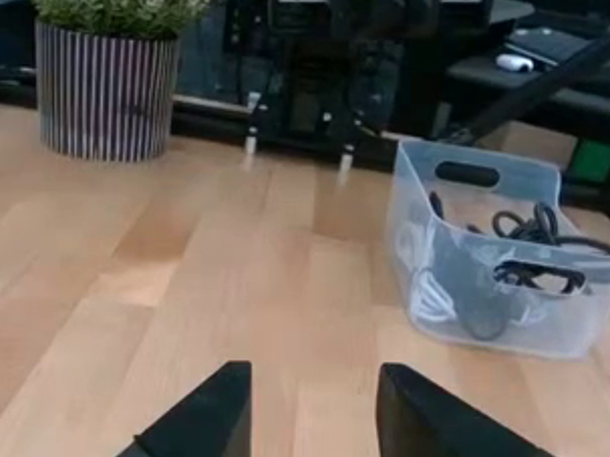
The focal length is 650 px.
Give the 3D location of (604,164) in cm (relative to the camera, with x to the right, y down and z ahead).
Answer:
(47.0, -9.9, 107.5)

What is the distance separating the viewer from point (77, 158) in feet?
2.057

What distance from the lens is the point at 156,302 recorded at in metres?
0.417

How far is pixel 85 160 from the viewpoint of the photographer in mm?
626

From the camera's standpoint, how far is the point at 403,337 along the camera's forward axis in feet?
1.448

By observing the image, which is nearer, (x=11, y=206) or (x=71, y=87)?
(x=11, y=206)

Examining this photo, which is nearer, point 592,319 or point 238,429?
point 238,429

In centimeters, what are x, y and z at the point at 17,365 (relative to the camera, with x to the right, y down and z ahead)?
(-15.5, 7.3, 33.5)

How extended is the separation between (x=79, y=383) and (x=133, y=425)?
43mm

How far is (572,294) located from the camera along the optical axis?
42.0 centimetres

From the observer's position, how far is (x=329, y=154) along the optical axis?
0.752 m

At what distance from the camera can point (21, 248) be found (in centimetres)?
45.0

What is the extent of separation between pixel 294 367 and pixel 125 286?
0.130m

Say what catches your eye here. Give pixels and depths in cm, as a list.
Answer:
- bin (512, 284): 41.6 cm

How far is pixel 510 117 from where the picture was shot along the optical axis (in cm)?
71.2

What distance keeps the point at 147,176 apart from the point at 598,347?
0.409m
